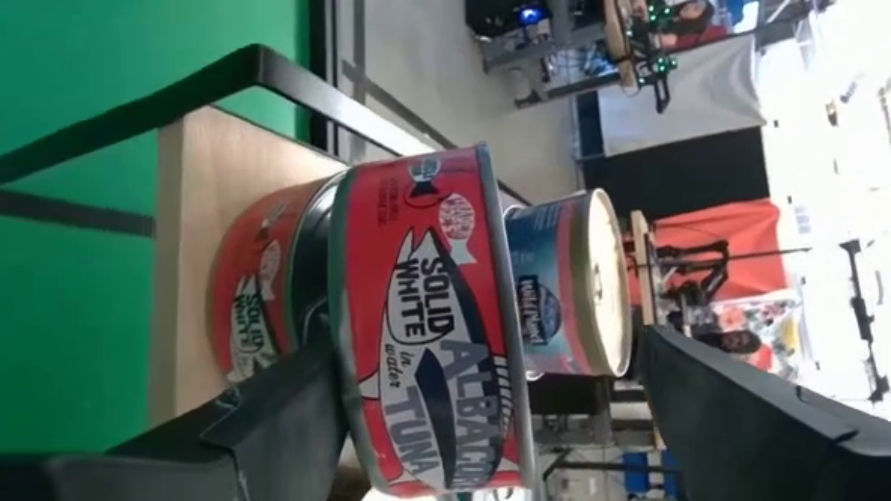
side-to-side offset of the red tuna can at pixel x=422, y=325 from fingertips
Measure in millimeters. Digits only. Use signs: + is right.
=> -18
